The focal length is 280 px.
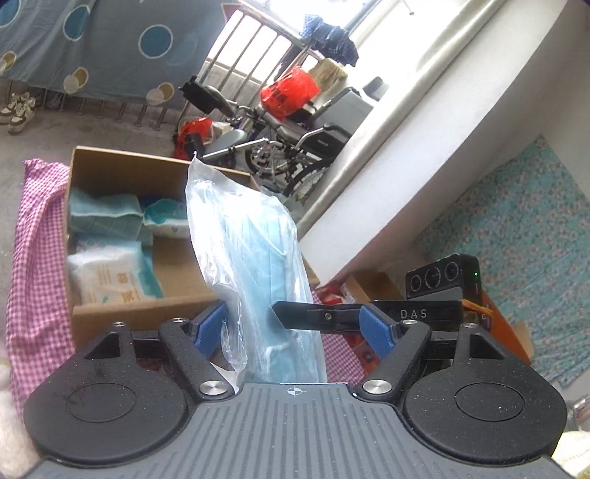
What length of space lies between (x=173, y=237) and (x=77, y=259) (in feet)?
0.588

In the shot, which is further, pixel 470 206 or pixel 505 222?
pixel 470 206

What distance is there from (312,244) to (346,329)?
1.216 metres

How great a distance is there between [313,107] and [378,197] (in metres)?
0.913

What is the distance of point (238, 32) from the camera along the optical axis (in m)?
1.298

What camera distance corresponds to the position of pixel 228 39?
1.305 metres

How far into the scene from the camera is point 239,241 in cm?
15.8

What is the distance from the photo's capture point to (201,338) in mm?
99

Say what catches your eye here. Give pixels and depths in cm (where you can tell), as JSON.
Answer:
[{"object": "teal cloth", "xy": [106, 217], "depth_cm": 32.8}, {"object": "open cardboard box", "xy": [121, 309], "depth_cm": 20.9}, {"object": "orange carton", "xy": [513, 332]}, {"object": "pink checked cloth", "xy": [33, 258]}]

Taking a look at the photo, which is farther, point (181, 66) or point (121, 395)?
point (181, 66)

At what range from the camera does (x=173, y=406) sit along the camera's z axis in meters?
0.048

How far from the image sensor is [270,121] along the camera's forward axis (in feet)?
4.366

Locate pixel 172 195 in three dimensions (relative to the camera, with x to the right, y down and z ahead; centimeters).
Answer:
(-22.6, -8.8, 46.7)

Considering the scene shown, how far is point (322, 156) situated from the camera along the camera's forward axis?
139.6 cm

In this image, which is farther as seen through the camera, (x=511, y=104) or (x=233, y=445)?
(x=511, y=104)

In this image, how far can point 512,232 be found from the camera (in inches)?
43.95

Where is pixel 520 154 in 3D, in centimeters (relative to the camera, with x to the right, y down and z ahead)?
(119.4, -47.4, 106.2)

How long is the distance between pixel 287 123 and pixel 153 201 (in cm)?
114.5
